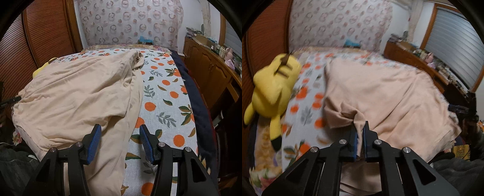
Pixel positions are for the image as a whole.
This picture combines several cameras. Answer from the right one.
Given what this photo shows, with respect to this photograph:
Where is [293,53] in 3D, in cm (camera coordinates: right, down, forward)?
(-83.9, -60.5, 82.2)

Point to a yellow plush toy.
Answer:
[273,87]

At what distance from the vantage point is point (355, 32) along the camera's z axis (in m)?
1.588

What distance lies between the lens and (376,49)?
199.0cm

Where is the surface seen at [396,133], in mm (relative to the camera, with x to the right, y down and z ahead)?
(65, 58, 153)

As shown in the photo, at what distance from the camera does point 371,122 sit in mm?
153

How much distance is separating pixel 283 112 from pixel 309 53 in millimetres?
881

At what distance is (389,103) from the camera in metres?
0.200

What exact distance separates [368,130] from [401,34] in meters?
2.657

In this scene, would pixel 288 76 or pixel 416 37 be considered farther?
pixel 416 37

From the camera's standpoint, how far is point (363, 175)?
3.65 inches

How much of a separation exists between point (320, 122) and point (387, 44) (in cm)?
242.2

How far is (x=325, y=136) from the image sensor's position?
13.3 cm

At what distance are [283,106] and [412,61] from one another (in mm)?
1838

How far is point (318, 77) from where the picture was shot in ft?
0.736

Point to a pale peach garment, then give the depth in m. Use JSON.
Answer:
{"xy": [378, 93], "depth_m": 0.215}

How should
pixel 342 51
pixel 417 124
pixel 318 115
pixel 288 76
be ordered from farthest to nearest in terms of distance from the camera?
pixel 342 51 → pixel 288 76 → pixel 417 124 → pixel 318 115

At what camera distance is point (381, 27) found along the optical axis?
5.175 feet

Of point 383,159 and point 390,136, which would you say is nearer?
point 383,159
